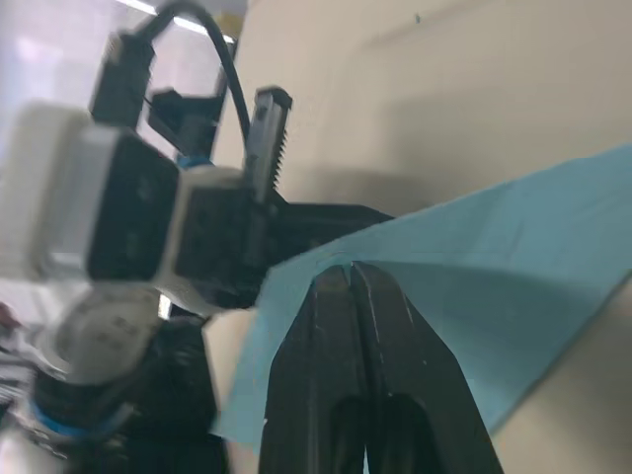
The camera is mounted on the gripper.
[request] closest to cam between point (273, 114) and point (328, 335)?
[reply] Point (328, 335).
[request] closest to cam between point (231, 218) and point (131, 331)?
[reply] Point (231, 218).
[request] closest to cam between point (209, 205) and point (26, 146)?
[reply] Point (26, 146).
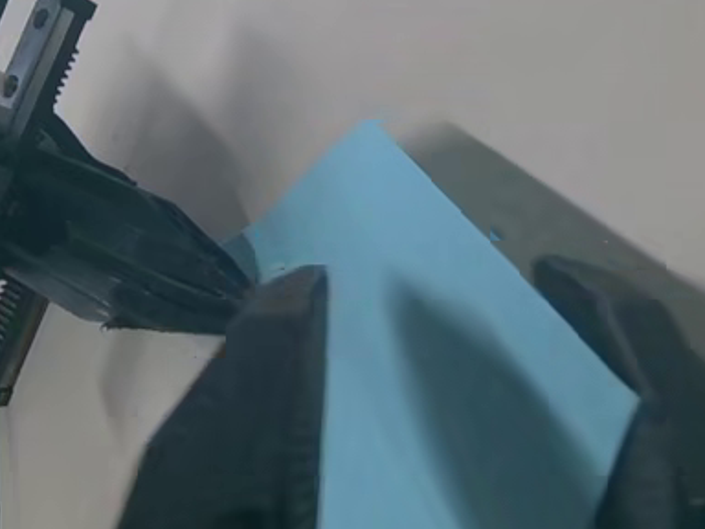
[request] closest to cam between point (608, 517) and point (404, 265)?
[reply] Point (608, 517).
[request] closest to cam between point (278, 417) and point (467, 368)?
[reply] Point (278, 417).
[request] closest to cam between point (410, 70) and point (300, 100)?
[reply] Point (410, 70).
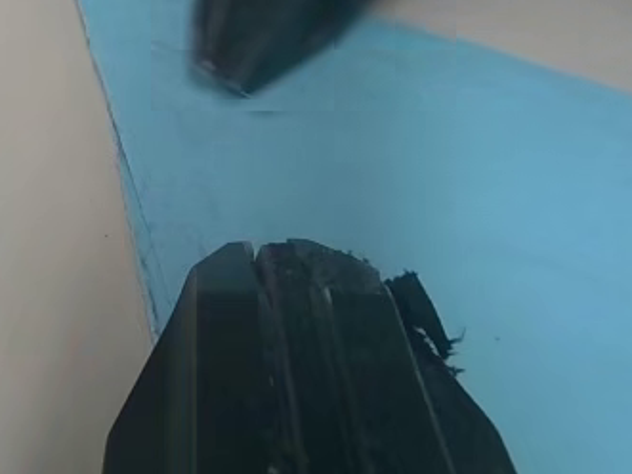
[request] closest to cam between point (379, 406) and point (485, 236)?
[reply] Point (379, 406).
